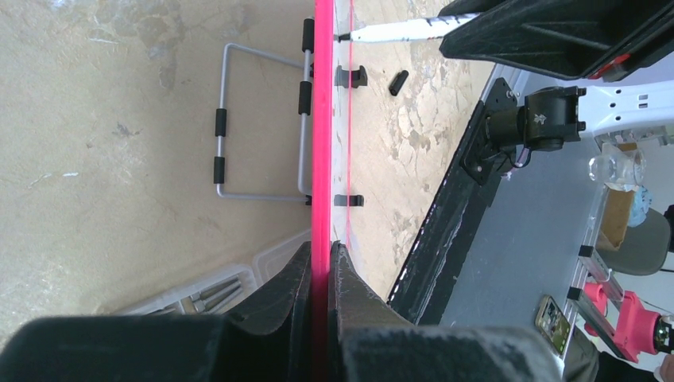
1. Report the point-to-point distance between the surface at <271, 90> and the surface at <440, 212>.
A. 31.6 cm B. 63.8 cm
A.
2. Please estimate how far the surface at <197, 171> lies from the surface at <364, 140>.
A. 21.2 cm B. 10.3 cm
A.
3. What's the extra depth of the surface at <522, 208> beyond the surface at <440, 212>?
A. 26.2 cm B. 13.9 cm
B.
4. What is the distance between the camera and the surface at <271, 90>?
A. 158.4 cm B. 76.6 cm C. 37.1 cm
C.
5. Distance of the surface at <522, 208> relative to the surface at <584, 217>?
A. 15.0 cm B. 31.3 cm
B.
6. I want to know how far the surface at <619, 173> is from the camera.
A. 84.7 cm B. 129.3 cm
A.
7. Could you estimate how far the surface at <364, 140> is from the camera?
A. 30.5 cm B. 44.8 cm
B.
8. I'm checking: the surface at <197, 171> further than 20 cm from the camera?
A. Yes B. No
A.
